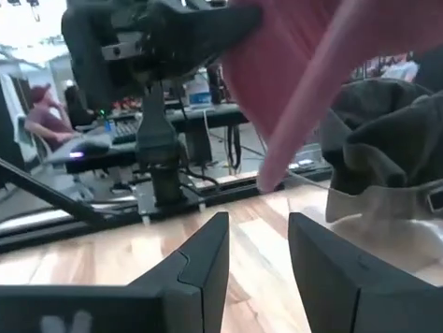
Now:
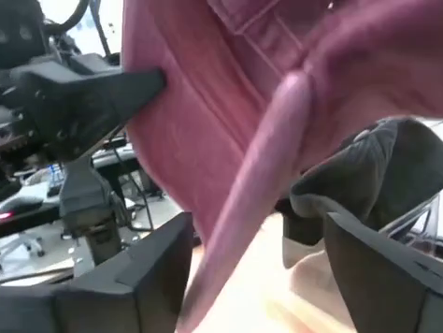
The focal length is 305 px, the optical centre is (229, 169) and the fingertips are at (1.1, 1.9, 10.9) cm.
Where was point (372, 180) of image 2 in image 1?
[424, 140]
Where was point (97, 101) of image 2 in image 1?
[205, 30]
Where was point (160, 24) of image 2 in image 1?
out of view
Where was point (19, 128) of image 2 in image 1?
[146, 45]
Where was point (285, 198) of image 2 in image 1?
[338, 148]
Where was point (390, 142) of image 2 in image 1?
out of view
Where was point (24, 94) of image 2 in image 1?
[154, 19]
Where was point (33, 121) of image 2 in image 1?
[156, 41]
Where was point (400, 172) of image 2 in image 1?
out of view
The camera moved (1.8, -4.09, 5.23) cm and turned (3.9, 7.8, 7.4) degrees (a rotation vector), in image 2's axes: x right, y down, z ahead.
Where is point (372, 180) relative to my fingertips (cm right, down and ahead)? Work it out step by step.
In image 1: (424, 140)
Lens distortion: small
Without the rotation = (424, 140) rotated by (-3.9, -7.8, -7.4) degrees = (365, 142)
Shift in y = 142 - 180 = -38 px
Pixels from centre = 142 - 169 = -27 px
Depth = (focal length · move down - pixels from centre · move ahead) / shift = (305 · (-4.09) - (-27) · 5.23) / (-38) = (-1247.45 - (-141.21)) / (-38) = -1106.24 / (-38) = 29.1 cm
Right of the camera = (x - centre x) · depth / focal length = (372 - 229) · 29.1 / 305 = 13.6 cm
Down from the camera = (y - centre y) · depth / focal length = (180 - 169) · 29.1 / 305 = 1.0 cm
Offset = (right, down, depth) - fingertips = (13.6, 1.0, 29.1) - (1.1, 1.9, 10.9) = (12.5, -0.9, 18.2) cm
Would closing now pinch that exact spot? no
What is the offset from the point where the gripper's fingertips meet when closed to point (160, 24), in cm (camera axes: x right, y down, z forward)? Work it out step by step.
In image 1: out of view, so can't triangulate
Depth ≈ 15.7 cm
Right of the camera = (x - centre x) · depth / focal length = (160 - 229) · 15.7 / 305 = -3.6 cm
Down from the camera = (y - centre y) · depth / focal length = (24 - 169) · 15.7 / 305 = -7.5 cm
Offset = (right, down, depth) - fingertips = (-3.6, -7.5, 15.7) - (1.1, 1.9, 10.9) = (-4.7, -9.4, 4.8) cm
Would closing now pinch that exact spot? no
